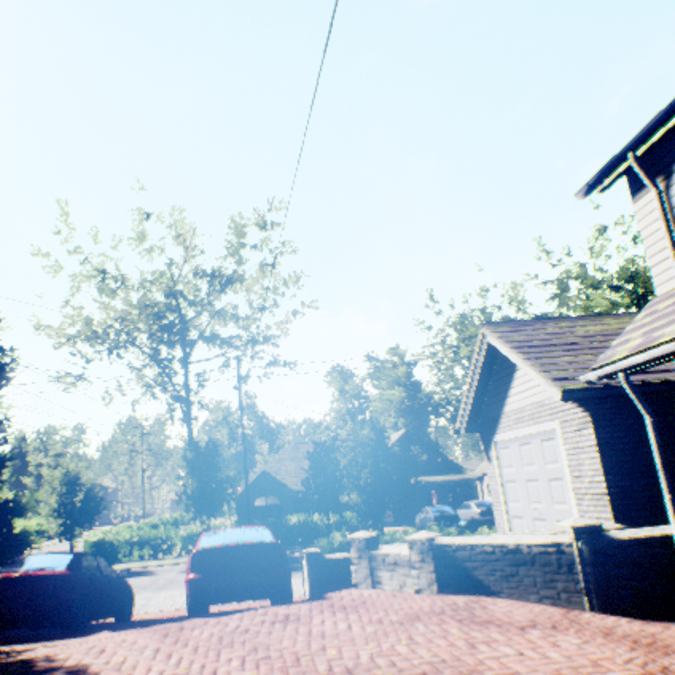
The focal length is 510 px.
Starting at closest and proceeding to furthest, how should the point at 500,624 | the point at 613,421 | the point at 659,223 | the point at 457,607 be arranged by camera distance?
the point at 500,624 → the point at 457,607 → the point at 659,223 → the point at 613,421

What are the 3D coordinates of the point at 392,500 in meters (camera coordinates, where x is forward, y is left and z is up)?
(20.60, -2.13, -6.73)

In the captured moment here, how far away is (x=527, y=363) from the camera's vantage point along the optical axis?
11.6 meters

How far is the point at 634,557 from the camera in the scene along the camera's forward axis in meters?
7.16

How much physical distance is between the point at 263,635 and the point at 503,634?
9.57 ft

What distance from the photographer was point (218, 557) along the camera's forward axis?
8.55 meters

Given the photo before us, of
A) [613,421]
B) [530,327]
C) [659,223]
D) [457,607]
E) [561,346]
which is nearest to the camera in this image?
[457,607]

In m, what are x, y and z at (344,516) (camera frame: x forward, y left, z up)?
(29.79, -0.30, -10.79)

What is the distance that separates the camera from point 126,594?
1156 cm

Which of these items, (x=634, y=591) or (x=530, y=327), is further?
(x=530, y=327)

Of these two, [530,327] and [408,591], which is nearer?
[408,591]

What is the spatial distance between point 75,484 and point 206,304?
1388cm

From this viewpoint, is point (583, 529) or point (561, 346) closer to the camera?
point (583, 529)

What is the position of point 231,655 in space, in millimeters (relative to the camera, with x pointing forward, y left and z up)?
(5537, 1240, -3699)

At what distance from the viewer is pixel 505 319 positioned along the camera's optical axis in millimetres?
34436

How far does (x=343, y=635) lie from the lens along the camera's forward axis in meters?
6.00

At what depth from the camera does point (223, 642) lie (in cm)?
607

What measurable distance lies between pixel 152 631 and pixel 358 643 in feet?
11.1

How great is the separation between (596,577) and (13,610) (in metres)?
9.42

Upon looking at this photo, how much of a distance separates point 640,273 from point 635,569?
3917 cm

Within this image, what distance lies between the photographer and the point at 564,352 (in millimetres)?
12102

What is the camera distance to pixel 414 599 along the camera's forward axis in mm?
7658

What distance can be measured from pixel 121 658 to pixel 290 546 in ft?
87.4
